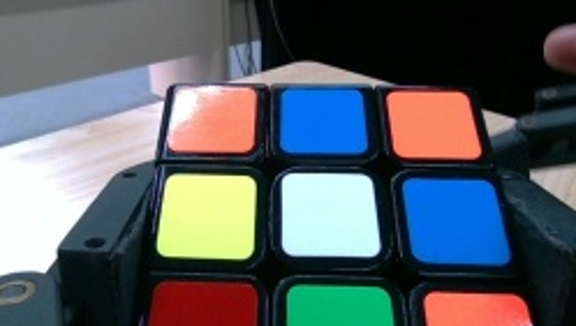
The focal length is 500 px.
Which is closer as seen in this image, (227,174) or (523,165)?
(227,174)

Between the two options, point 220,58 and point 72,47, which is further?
point 220,58

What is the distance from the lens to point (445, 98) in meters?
0.10

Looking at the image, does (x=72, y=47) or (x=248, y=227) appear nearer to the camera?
(x=248, y=227)

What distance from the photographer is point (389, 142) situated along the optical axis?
0.10m

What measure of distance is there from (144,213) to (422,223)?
0.05m

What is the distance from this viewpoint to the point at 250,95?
4.15 inches

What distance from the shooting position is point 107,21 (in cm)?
161.4

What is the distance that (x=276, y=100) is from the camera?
0.10 m

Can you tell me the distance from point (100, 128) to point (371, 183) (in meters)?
0.45

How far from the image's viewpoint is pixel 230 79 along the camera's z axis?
2045 mm

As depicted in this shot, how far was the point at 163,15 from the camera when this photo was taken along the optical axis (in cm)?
174.6

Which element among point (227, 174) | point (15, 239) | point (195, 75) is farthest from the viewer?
point (195, 75)

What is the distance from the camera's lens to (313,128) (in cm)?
9.7

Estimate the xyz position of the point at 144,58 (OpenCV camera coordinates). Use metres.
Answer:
(-0.505, -0.364, 1.759)

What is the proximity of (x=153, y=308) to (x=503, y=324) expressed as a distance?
55 millimetres

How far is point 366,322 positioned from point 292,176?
0.095ft

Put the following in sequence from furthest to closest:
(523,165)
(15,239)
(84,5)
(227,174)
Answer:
(84,5), (15,239), (523,165), (227,174)

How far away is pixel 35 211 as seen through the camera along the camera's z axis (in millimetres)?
361

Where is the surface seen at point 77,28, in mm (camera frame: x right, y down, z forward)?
(-657, -417, 1551)

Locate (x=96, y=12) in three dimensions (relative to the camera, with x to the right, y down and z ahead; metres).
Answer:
(-0.606, -0.473, 1.575)

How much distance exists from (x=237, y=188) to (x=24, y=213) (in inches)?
12.89

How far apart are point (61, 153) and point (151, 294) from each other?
0.41 m
